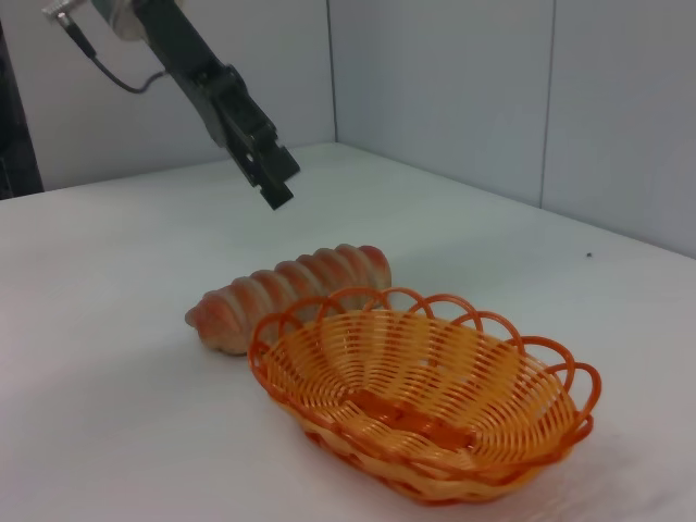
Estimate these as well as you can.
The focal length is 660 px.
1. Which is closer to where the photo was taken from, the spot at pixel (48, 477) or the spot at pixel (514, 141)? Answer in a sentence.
Comparing how far the spot at pixel (48, 477) and the spot at pixel (514, 141) are from the camera, the nearer is the spot at pixel (48, 477).
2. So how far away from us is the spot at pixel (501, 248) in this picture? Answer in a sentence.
The estimated depth of the spot at pixel (501, 248) from the camera is 566 mm.
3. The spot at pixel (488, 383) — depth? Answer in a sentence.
The range from the camera to the spot at pixel (488, 383) is 322 mm.
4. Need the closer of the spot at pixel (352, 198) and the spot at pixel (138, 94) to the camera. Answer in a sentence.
The nearer to the camera, of the spot at pixel (352, 198) and the spot at pixel (138, 94), is the spot at pixel (352, 198).
